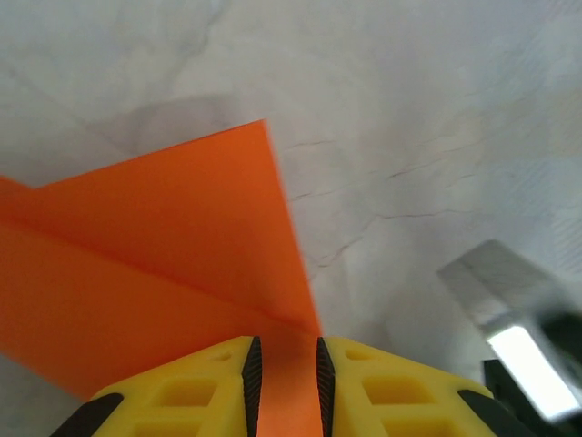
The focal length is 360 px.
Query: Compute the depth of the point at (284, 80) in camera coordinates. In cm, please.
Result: Approx. 11.4 cm.
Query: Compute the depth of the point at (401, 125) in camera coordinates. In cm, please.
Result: Approx. 15.4 cm.
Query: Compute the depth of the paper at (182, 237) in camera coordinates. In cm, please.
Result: Approx. 9.0 cm.
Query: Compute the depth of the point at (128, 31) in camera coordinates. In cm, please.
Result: Approx. 8.5 cm.
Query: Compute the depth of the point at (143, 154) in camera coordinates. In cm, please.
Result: Approx. 8.8 cm.
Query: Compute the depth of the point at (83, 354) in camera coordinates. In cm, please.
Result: Approx. 7.8 cm.
